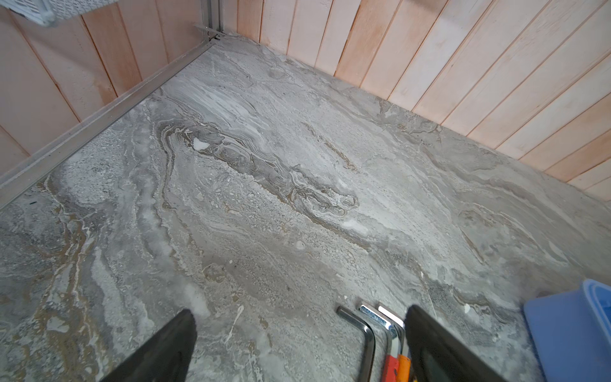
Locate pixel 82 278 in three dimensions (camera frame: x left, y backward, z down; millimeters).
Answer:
(187, -184, 65)

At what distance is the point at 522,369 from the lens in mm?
241

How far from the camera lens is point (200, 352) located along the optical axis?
0.584ft

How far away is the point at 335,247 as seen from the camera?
25.9 centimetres

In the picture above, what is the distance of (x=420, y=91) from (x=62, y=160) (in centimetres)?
61.2

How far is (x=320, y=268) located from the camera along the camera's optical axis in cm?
24.1

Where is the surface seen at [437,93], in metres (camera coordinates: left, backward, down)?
(-0.305, -0.475, -0.214)

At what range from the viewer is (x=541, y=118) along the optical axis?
454 millimetres

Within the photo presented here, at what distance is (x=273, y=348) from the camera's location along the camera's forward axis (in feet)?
0.631

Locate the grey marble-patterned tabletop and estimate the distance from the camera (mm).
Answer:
(264, 198), 270 mm

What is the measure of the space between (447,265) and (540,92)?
0.418 m

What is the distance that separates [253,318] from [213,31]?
1.755 ft

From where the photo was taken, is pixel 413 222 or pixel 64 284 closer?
pixel 64 284

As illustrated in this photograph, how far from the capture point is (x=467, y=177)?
40.6 centimetres

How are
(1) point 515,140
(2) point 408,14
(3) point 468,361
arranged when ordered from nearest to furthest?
1. (3) point 468,361
2. (2) point 408,14
3. (1) point 515,140

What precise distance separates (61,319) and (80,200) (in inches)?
4.11

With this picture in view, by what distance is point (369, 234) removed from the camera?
11.11 inches

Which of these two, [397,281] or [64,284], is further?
[397,281]
